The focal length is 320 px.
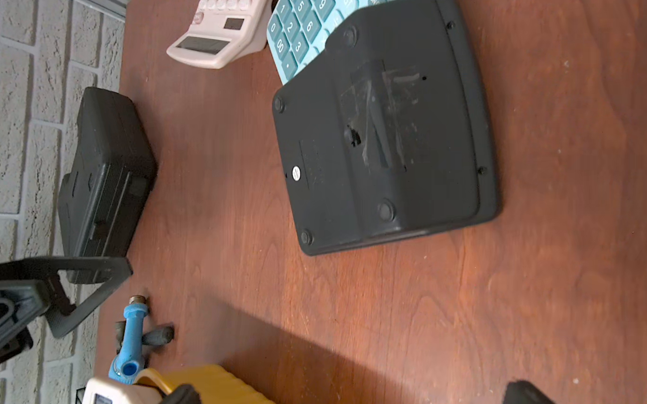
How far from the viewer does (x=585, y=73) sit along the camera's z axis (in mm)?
135

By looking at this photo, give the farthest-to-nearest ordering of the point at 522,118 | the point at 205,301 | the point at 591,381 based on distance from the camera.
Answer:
the point at 205,301, the point at 522,118, the point at 591,381

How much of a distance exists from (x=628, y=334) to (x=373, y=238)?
0.12 metres

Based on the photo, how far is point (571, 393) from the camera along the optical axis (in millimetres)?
125

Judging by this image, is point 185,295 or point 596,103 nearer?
point 596,103

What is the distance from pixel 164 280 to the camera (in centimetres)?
42.8

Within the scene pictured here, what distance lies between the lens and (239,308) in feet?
1.00

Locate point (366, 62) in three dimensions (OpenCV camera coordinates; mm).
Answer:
(23, -67, 168)

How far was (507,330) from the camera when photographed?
14.5cm

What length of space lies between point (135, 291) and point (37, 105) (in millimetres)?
394

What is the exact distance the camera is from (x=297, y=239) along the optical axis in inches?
10.15

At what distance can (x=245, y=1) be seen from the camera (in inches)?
11.73

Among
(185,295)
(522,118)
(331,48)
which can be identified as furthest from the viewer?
(185,295)

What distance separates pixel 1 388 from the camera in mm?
598

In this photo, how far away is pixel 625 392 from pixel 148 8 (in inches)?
27.05

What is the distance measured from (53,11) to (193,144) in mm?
491

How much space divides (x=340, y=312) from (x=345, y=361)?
3.1 centimetres

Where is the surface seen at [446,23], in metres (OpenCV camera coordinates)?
(0.064, -0.085, 0.162)

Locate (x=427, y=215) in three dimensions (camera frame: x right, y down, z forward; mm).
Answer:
(53, 6, 157)

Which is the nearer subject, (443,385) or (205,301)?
(443,385)

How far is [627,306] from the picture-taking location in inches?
4.54

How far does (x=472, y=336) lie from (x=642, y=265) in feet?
0.26

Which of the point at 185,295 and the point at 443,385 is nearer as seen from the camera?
the point at 443,385
